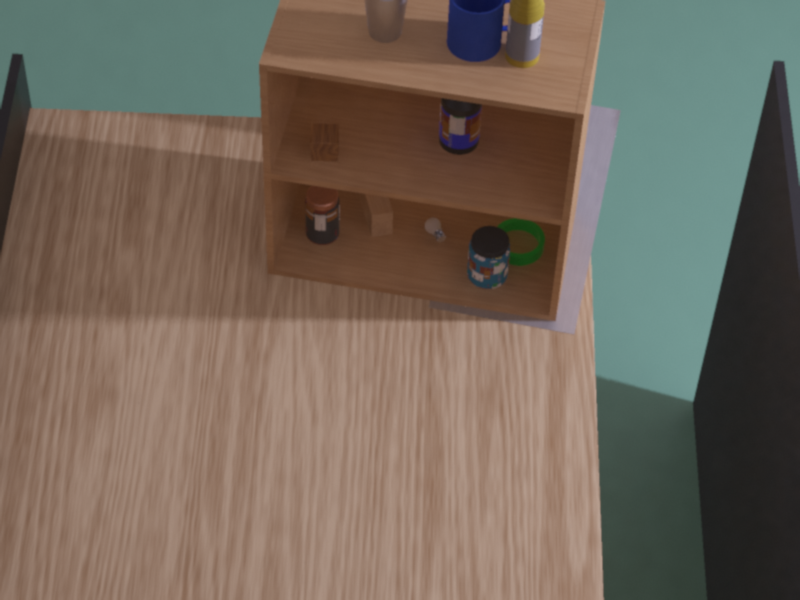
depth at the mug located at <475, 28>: 10.5 feet
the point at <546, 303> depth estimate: 11.9 feet
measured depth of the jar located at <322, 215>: 11.9 feet
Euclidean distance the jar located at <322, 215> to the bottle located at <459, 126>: 1.1 feet
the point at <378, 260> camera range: 12.0 feet
